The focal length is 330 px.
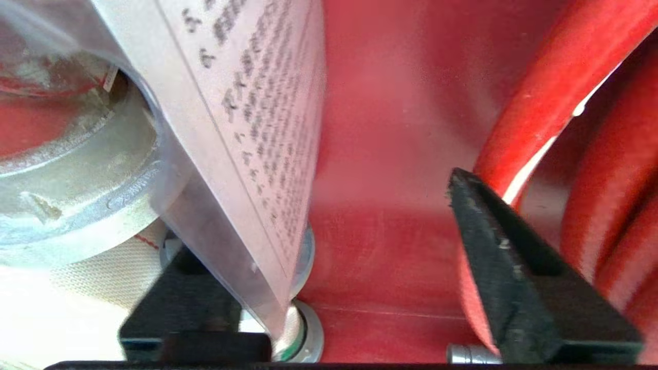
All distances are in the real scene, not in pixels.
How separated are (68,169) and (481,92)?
0.204 meters

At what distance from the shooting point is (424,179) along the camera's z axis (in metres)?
0.251

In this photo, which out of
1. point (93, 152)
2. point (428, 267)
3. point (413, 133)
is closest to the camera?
point (93, 152)

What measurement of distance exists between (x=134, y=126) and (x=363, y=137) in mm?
136

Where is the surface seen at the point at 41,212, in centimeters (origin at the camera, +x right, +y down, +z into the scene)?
(-11.3, 1.0, 12.9)

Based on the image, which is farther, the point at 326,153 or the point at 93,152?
the point at 326,153

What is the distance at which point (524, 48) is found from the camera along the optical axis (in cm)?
16.9

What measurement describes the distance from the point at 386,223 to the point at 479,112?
0.438ft

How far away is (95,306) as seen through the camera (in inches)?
7.58

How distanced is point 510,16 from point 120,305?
0.267m

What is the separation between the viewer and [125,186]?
0.476ft

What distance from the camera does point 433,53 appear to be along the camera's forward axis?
0.178 m

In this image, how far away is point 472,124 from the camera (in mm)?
208

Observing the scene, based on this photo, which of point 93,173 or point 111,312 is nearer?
point 93,173

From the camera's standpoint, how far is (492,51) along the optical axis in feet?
0.567

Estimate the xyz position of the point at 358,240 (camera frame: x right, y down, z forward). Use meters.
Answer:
(0.026, 0.053, 0.329)

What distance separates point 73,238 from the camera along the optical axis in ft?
0.443
